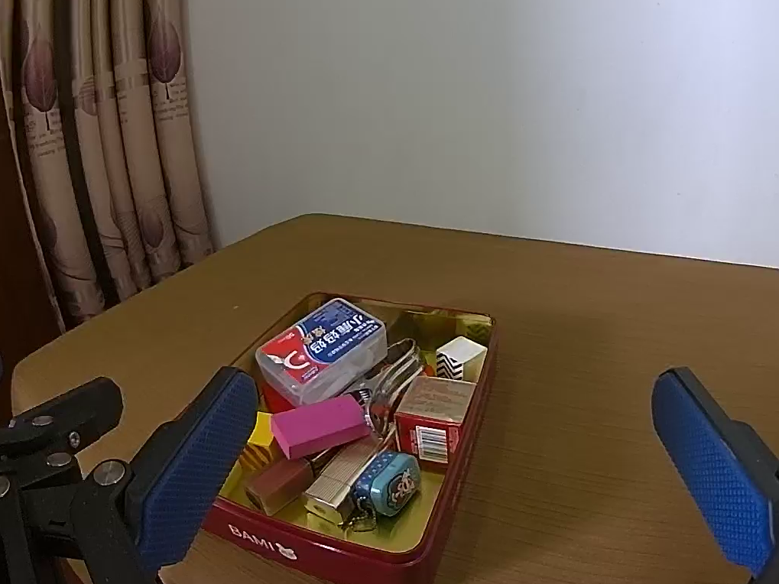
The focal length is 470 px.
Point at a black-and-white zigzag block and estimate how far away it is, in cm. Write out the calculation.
Location: (459, 358)
Endpoints: (435, 352), (482, 364)
Apparent size = √((482 − 435)² + (364 − 352)²) = 49 px
Actual size ≈ 4.0 cm
Distance = focal length × actual size ÷ apparent size = 470 × 4.0 ÷ 49 = 38.4 cm
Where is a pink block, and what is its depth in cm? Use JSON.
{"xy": [318, 424], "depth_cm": 27.7}
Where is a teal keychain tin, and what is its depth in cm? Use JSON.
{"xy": [391, 484], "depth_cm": 24.7}
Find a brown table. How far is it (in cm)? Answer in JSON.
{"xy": [687, 327], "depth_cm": 45.0}
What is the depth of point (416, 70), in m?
0.681
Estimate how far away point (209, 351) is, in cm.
42.5
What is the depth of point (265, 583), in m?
0.199
